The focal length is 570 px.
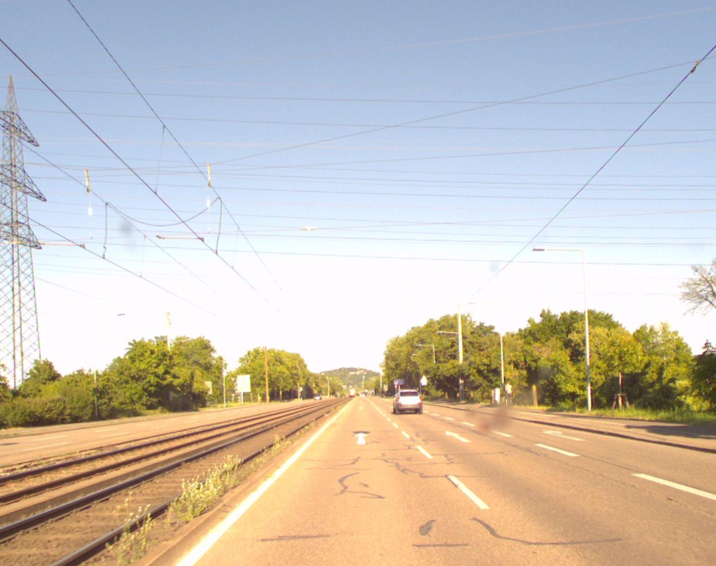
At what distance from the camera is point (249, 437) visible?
20.7 meters

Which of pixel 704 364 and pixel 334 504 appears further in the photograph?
pixel 704 364

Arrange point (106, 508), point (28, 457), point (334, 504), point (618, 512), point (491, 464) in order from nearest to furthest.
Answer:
1. point (618, 512)
2. point (334, 504)
3. point (106, 508)
4. point (491, 464)
5. point (28, 457)

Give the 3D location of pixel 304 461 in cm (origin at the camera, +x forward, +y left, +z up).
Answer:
(1221, 119, -389)

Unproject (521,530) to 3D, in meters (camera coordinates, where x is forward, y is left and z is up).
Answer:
(5.78, -1.75, -2.60)

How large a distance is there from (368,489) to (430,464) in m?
3.26

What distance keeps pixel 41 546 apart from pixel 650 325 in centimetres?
8089

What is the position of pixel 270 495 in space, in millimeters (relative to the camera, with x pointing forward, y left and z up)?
(8079, 1305, -3094)

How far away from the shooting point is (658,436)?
52.0 feet

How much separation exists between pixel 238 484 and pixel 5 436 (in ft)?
85.8

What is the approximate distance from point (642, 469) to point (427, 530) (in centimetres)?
618

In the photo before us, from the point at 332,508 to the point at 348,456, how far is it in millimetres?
6191

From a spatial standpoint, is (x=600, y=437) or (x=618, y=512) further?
(x=600, y=437)

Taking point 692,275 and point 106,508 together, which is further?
point 692,275

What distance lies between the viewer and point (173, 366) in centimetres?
6009

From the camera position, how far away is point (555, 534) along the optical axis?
18.3ft

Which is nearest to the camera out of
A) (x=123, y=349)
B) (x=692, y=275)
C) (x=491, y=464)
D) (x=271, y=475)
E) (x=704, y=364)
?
(x=271, y=475)

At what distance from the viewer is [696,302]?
19060 millimetres

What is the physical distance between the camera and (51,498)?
8.51 meters

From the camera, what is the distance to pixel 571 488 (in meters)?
8.32

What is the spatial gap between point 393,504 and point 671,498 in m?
3.84

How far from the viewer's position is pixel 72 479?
1095 centimetres

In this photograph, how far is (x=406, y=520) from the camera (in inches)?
251
